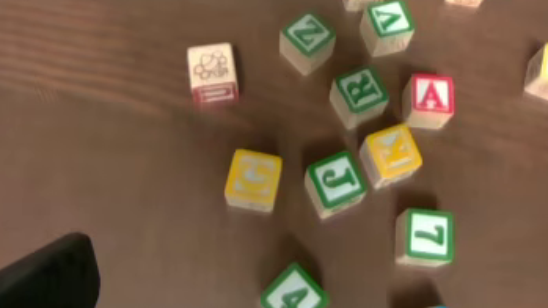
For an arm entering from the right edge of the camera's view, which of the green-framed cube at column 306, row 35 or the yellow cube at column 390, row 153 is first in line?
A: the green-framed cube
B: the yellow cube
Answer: B
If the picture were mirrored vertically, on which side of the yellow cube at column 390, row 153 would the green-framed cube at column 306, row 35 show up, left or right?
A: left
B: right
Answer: A
